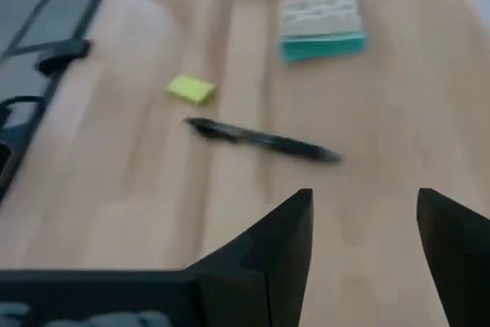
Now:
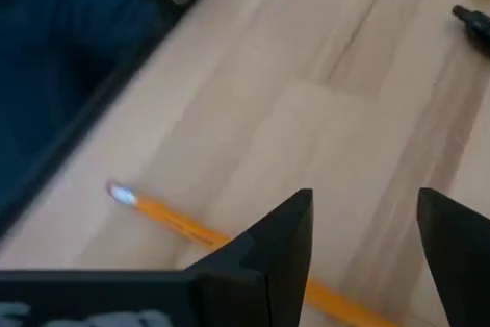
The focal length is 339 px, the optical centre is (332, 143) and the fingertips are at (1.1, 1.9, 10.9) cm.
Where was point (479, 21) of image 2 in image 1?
[198, 122]
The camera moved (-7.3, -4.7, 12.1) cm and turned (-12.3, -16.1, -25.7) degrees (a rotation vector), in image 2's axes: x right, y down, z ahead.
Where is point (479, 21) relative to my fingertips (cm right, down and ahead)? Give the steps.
In image 1: (198, 122)
Lens distortion: small
With the camera's turn undone = (198, 122) rotated by (12.3, 16.1, 25.7) degrees = (331, 17)
Disparity in x = 331 - 479 = -148 px
Pixels from centre = 331 - 332 = -1 px
Depth = (focal length * move right - pixels from centre * move ahead) / disparity = (339 * (-7.3) - (-1) * 12.1) / (-148) = (-2474.7 - (-12.1)) / (-148) = -2462.6 / (-148) = 16.6 cm
Right of the camera = (x - centre x) * depth / focal length = (479 - 332) * 16.6 / 339 = 7.2 cm
Down from the camera = (y - centre y) * depth / focal length = (21 - 143) * 16.6 / 339 = -6.0 cm
From the fingertips = (right, down, depth) - fingertips = (7.2, -6.0, 16.6) - (1.1, 1.9, 10.9) = (6.1, -7.9, 5.7) cm
If I closed now, would that point be between the fingertips? no
